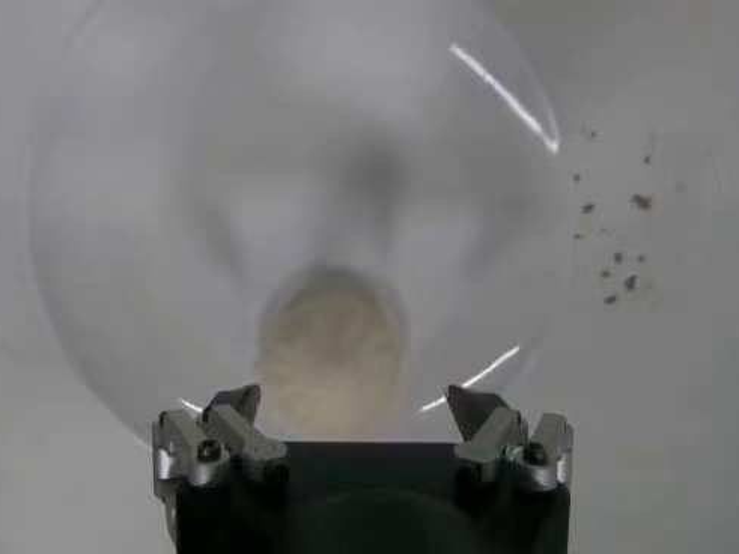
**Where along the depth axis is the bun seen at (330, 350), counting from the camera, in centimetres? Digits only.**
27.6

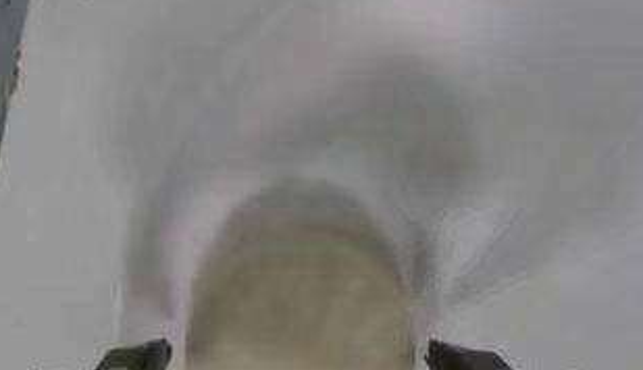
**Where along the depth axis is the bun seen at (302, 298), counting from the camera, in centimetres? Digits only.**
23.7

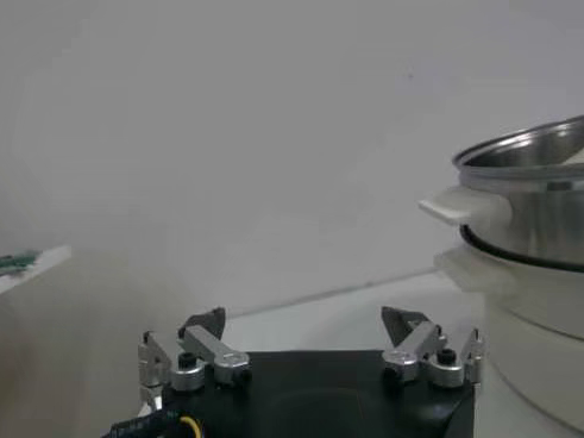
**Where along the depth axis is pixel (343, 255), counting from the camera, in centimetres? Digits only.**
68.3

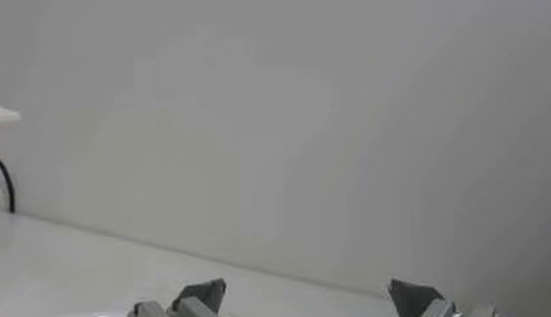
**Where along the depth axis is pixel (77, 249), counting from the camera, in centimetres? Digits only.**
56.6

